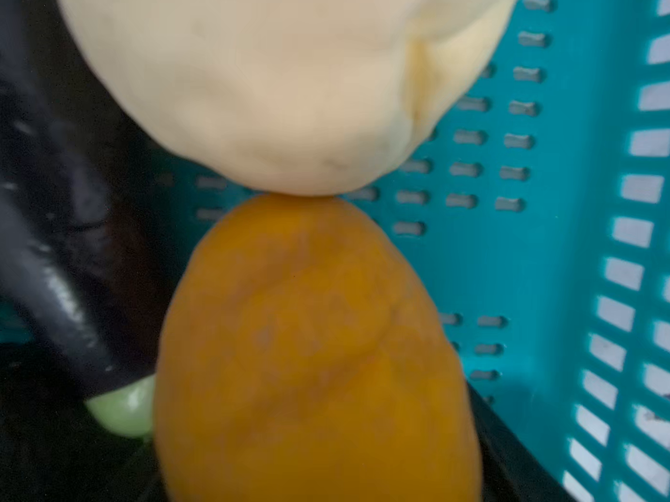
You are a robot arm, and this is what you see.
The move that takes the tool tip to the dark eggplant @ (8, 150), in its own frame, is 0.062 meters to the left, 0.069 meters up and 0.001 meters back.
